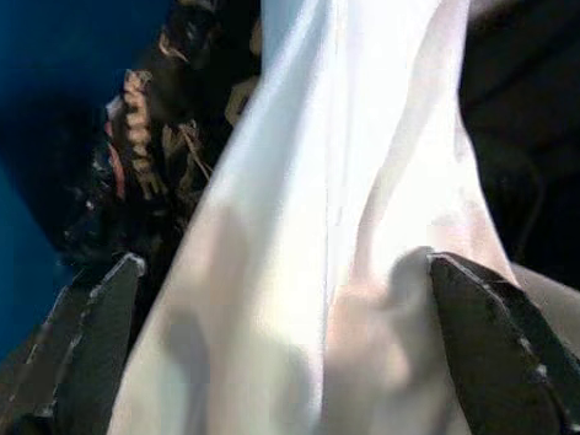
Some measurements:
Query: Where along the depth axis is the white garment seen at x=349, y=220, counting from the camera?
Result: 10.7 centimeters.
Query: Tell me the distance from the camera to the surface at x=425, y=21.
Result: 13.0 centimeters.
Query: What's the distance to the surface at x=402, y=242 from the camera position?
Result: 11.7 centimeters.
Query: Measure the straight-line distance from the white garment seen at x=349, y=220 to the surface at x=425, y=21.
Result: 6.1 centimeters.
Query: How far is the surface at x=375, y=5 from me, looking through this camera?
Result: 11.5 centimeters.
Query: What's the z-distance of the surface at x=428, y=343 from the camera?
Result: 10.5 centimeters.
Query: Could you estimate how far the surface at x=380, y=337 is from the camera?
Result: 10.6 centimeters.
